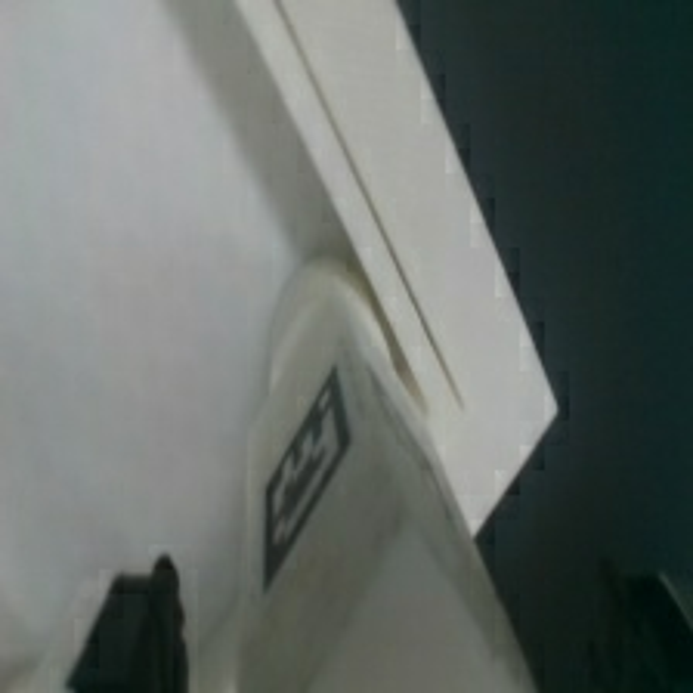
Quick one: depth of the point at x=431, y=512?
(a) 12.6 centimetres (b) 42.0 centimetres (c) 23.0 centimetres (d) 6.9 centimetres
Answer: d
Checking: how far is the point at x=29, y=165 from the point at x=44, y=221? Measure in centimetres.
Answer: 0.9 centimetres
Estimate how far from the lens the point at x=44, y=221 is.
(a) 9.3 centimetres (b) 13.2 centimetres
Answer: b
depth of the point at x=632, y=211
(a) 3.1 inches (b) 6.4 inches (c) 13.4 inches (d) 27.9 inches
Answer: b
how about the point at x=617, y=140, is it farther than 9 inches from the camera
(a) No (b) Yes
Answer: a
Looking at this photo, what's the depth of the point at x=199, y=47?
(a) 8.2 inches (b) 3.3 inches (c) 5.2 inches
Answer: c
